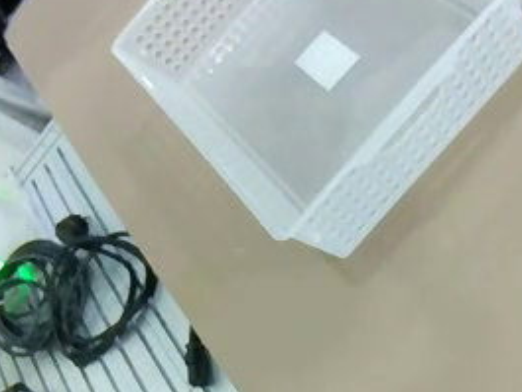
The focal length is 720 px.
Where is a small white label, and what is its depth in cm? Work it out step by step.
Position in the image: (326, 60)
Edge pixels: (311, 78), (342, 42)
Size in the image = sqrt((342 - 311)**2 + (78 - 42)**2) = 48 px
Real size ~ 3.8 cm
Distance = focal length * real size / size in the image = 720 * 3.8 / 48 = 57.0 cm
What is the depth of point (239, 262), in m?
0.527
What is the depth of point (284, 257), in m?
0.505
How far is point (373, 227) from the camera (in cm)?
47.3
